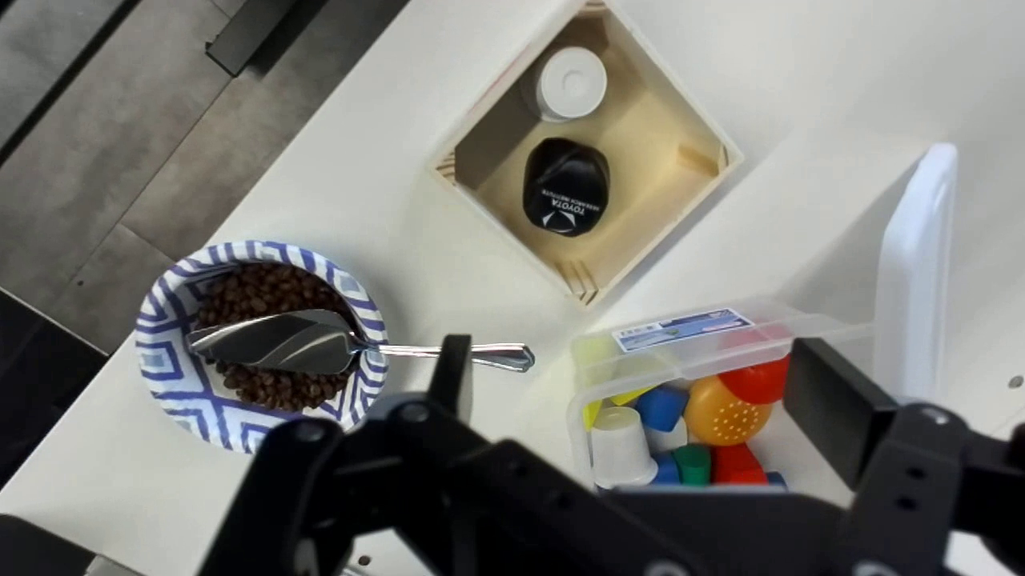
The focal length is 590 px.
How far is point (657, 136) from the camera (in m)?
0.379
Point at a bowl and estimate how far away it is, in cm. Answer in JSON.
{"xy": [233, 422], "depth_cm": 40.3}
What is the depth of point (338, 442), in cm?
10.6
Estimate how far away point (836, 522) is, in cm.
8.5
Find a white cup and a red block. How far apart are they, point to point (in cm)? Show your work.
White cup: pixel (625, 465), depth ≈ 42.2 cm
Red block: pixel (734, 462), depth ≈ 45.6 cm
Gap across the image ≈ 9.2 cm
Depth gap = 45.6 - 42.2 = 3.4 cm
Distance = √(gap across the image² + depth gap²) = √(9.2² + 3.4²) = 9.8 cm
